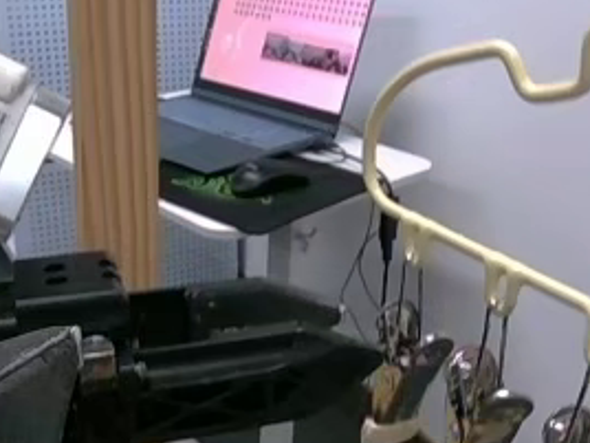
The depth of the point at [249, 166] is 1.083 meters.
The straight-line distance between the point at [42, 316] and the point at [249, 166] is 0.876 meters.
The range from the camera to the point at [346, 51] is 1.304 meters.
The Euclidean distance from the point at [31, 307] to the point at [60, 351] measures 0.119 meters.
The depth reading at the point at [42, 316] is 0.212 meters.
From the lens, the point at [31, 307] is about 0.211 meters away.
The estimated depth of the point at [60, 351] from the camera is 0.098 meters.
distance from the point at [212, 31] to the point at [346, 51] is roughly 0.270 meters
